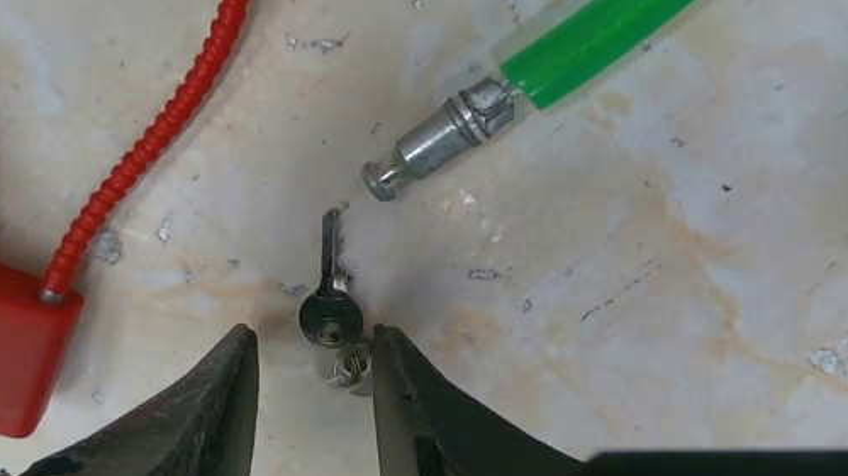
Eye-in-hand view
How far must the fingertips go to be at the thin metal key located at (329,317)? Estimated at 5mm.
